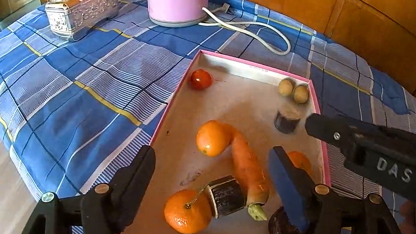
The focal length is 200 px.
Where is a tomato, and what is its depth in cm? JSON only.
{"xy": [200, 78], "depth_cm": 26.9}
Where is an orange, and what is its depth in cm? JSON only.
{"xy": [212, 137], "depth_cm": 19.4}
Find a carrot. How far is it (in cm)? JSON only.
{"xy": [248, 167], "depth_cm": 17.8}
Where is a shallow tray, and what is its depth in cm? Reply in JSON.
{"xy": [245, 67], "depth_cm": 30.5}
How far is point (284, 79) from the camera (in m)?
0.29
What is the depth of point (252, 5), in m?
0.50
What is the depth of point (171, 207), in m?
0.14
